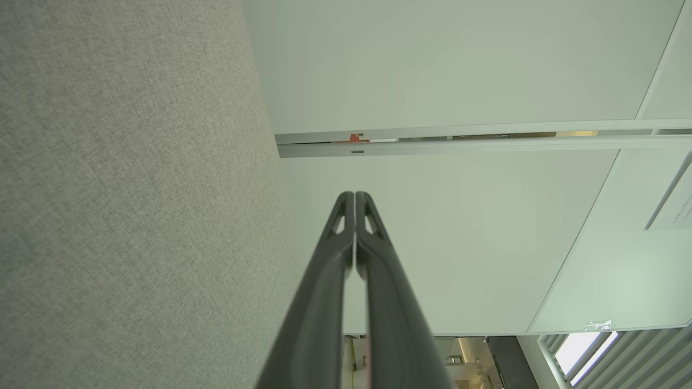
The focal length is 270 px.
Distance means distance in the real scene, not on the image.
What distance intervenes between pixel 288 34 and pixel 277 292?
55.7 centimetres

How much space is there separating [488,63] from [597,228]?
26.91 inches

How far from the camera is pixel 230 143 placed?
0.269 meters

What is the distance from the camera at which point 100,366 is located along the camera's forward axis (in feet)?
0.451

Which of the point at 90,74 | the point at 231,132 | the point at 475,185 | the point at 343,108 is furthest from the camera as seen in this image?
the point at 475,185

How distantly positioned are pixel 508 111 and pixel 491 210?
31.8 centimetres

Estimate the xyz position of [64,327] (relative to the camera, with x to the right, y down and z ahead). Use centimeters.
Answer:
(-14.0, 7.1, 12.1)

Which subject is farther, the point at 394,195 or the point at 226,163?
the point at 394,195

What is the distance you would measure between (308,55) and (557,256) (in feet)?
3.414

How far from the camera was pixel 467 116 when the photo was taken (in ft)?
2.231

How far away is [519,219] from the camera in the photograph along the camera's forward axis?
2.729ft

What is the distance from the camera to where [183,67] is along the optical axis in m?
0.203

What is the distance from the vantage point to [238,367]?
272 mm

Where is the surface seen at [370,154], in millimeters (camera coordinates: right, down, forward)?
(72, -89, 757)

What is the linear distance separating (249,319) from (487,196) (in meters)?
0.754

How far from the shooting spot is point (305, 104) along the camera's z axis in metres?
0.692

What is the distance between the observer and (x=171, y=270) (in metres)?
0.189

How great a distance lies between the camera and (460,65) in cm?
61.7

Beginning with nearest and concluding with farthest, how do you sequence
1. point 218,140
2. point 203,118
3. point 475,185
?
point 203,118 → point 218,140 → point 475,185

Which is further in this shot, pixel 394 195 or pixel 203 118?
pixel 394 195

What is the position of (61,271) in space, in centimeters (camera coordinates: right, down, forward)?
(-14.0, 4.3, 12.1)

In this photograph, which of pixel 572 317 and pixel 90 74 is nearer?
pixel 90 74

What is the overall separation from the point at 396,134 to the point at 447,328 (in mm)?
968
